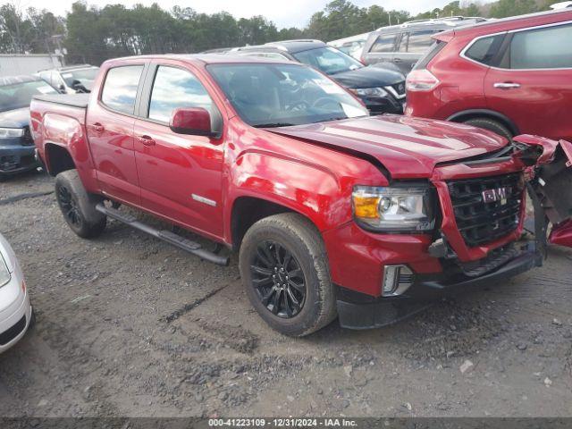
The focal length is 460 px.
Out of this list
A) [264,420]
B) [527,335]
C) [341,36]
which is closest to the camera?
[264,420]

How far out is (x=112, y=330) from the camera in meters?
3.30

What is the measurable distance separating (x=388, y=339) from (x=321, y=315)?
0.54 meters

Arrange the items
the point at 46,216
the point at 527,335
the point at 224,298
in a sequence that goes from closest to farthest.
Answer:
the point at 527,335
the point at 224,298
the point at 46,216

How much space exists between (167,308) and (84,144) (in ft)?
6.61

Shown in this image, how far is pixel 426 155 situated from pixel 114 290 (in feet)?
9.17

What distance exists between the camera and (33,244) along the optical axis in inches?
199

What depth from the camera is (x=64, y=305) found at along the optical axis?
370 cm

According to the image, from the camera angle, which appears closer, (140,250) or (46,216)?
(140,250)

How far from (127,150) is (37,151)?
2.05m

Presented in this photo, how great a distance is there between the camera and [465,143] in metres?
2.79

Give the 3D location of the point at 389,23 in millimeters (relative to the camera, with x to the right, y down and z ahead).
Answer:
(13615, -25167, 60219)

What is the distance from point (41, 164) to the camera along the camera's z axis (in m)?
5.39

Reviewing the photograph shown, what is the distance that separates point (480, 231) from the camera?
2.61 m

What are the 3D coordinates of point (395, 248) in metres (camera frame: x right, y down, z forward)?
(0.58, 0.18, 2.40)

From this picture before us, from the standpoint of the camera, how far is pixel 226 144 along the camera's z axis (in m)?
3.10

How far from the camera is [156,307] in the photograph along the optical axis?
3570 mm

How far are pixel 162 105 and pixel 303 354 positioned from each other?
7.43ft

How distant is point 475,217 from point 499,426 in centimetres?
106

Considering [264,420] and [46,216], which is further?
[46,216]

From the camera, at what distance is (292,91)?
368 centimetres

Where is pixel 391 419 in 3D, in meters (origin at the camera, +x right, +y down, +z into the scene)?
(0.54, 1.05, 2.33)

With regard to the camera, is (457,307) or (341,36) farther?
(341,36)
